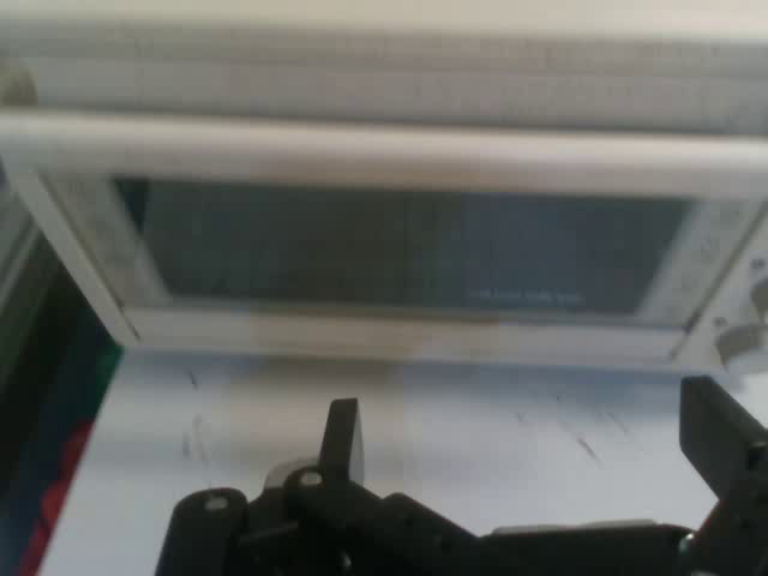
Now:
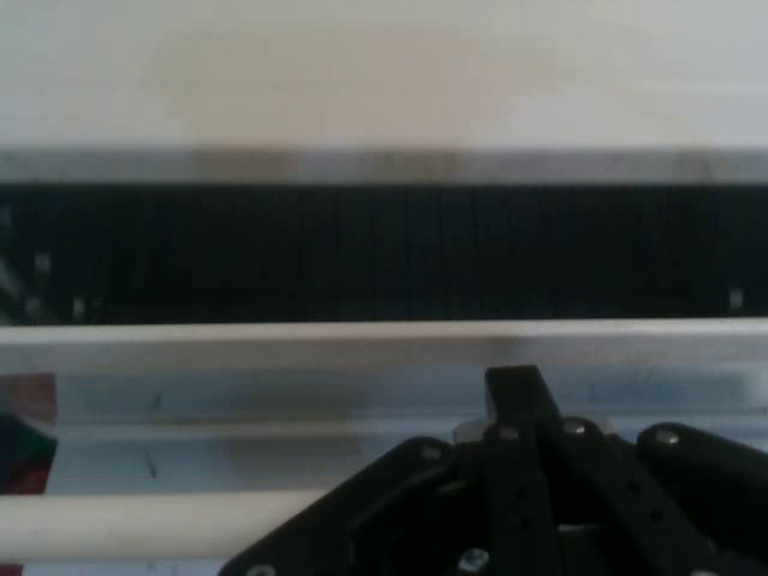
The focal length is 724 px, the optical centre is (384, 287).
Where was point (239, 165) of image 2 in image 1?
[255, 41]
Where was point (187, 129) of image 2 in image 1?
[225, 17]
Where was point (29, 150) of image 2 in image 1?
[131, 26]
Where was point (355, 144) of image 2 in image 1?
[325, 28]
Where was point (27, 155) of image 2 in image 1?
[130, 30]
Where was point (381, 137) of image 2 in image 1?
[341, 24]
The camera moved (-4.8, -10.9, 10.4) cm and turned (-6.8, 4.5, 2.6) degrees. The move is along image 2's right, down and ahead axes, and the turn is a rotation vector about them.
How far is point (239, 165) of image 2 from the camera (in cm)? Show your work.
Match in image 1: (255, 41)
Lens distortion: small
With the camera's turn undone = (255, 41) rotated by (6.8, -4.5, -2.6) degrees = (173, -57)
Disparity in y = -57 - 165 = -222 px
Pixels from centre = -57 - 287 = -344 px
Depth = (focal length * move down - pixels from centre * move ahead) / disparity = (724 * (-10.9) - (-344) * 10.4) / (-222) = (-7891.6 - (-3577.6)) / (-222) = -4314 / (-222) = 19.4 cm
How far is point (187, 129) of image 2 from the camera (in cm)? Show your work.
Match in image 1: (225, 17)
Lens distortion: small
With the camera's turn undone = (225, 17) rotated by (6.8, -4.5, -2.6) degrees = (139, -84)
Disparity in y = -84 - 129 = -213 px
Pixels from centre = -84 - 287 = -371 px
Depth = (focal length * move down - pixels from centre * move ahead) / disparity = (724 * (-10.9) - (-371) * 10.4) / (-213) = (-7891.6 - (-3858.4)) / (-213) = -4033.2 / (-213) = 18.9 cm
